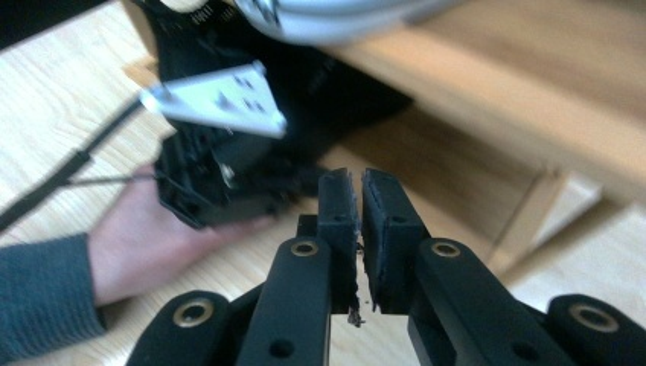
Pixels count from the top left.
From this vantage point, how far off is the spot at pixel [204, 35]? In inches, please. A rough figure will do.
Depth: 9 in.
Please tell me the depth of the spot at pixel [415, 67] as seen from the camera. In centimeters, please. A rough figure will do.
Depth: 11 cm.
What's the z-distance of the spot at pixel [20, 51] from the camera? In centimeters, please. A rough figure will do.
44 cm.
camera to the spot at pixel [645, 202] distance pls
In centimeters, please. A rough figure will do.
It's about 9 cm away.
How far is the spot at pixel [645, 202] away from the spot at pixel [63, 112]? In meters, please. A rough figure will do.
Just about 0.49 m.
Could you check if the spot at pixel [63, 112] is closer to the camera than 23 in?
Yes
